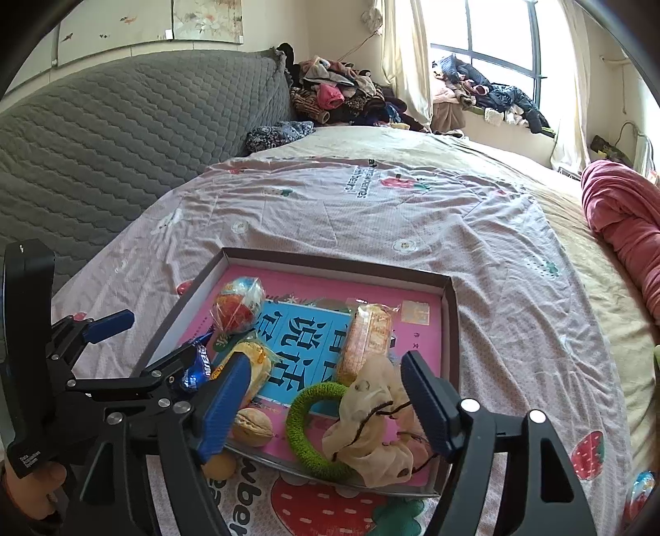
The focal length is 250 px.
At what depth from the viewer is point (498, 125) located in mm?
1647

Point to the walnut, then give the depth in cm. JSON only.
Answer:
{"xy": [251, 426], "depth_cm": 17.0}

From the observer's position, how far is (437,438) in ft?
0.229

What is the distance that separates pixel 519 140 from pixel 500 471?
282.0cm

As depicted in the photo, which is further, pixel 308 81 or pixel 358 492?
pixel 308 81

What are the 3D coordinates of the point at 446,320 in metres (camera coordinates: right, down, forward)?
(0.128, 0.035, 0.250)

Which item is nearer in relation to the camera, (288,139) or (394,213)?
(394,213)

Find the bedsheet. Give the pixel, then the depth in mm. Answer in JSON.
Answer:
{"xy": [371, 215], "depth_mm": 409}

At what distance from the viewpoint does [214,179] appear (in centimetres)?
62.6

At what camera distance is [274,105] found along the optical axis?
110.5cm

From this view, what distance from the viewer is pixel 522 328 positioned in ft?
0.772

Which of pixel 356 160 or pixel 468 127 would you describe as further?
pixel 468 127

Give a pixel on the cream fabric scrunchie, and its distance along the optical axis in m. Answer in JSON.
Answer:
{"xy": [371, 417], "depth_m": 0.129}

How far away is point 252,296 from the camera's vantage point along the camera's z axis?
25.4 cm

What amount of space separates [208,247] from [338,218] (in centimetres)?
22.4

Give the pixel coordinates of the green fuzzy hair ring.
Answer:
[307,429]

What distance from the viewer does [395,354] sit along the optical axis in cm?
23.7

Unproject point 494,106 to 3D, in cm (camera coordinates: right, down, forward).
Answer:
(160.5, -174.8, 154.5)

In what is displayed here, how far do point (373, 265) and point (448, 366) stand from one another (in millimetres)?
144

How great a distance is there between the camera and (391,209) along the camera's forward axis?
422 mm

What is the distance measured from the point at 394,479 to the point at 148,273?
0.453 meters
